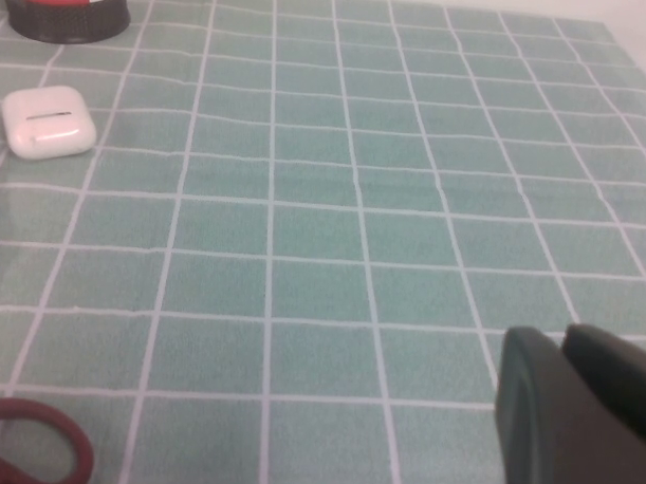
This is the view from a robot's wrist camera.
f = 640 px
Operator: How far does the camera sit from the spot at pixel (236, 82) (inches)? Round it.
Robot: 20 inches
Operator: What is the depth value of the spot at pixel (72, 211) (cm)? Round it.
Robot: 37 centimetres
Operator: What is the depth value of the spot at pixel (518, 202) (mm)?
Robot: 425 millimetres
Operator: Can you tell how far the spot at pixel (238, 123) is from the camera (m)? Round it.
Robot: 0.46 metres
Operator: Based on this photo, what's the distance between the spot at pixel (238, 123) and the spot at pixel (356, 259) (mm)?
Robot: 161 millimetres
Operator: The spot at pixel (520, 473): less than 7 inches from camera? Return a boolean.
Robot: True
